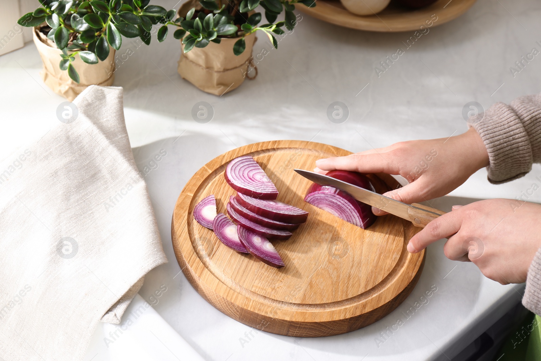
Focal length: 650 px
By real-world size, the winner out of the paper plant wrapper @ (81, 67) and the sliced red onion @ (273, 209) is the paper plant wrapper.
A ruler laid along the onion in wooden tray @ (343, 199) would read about 8 centimetres.
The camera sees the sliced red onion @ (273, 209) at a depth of 69 centimetres.
